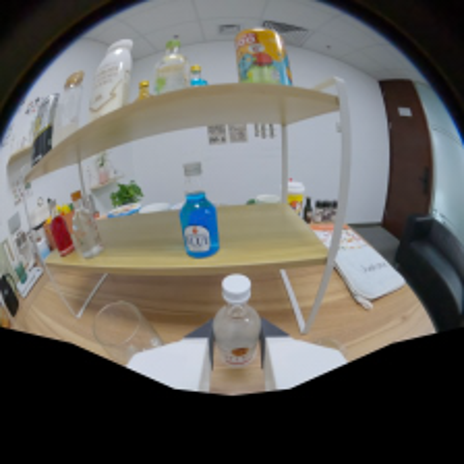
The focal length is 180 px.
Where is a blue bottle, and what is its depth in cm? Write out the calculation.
Position in the image: (199, 218)
Endpoints: (193, 164), (202, 257)
Size in the image = √((202 − 193)² + (257 − 164)²) = 93 px
Real size ≈ 9.6 cm
Distance from the camera = focal length × real size ÷ size in the image = 180 × 9.6 ÷ 93 = 18.6 cm
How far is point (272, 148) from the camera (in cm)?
178.2
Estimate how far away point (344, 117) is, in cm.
10.9
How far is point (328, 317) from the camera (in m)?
0.271
